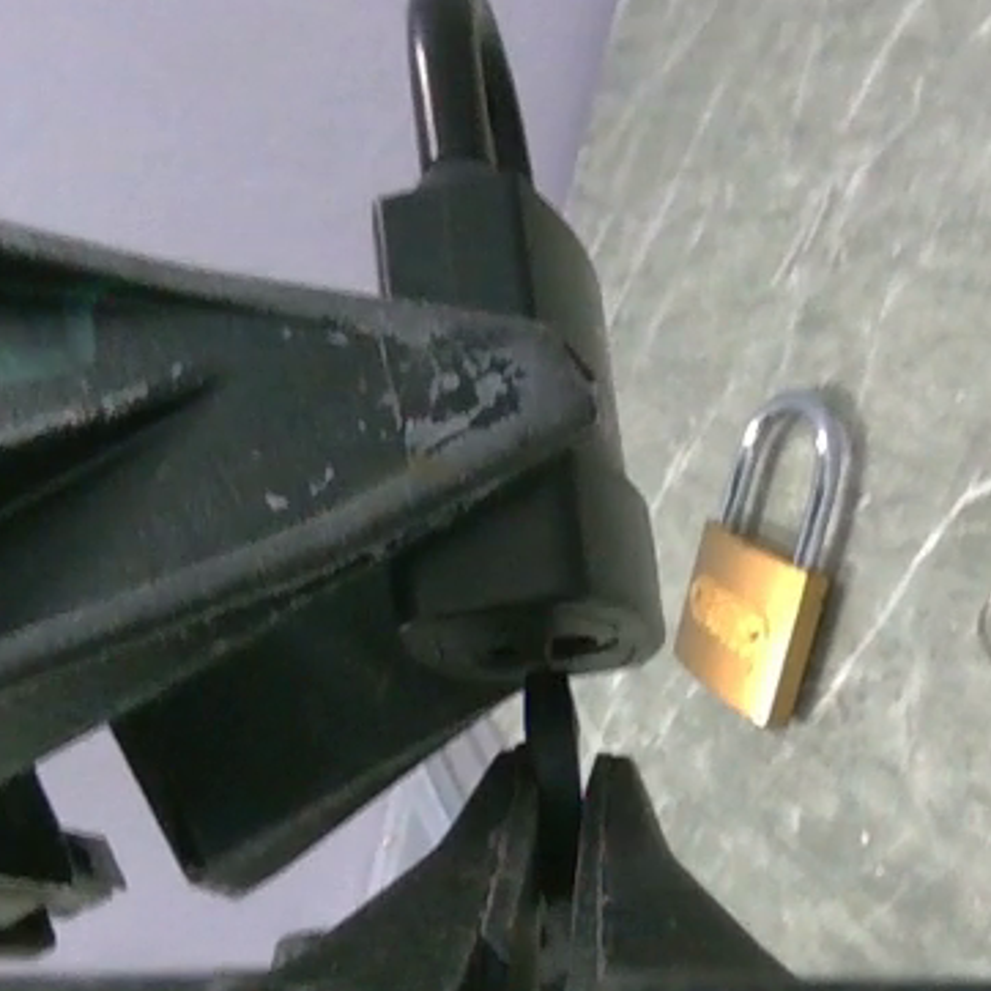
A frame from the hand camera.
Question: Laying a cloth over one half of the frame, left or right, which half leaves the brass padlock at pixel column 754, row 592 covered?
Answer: right

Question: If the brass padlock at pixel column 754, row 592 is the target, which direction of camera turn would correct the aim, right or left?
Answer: right

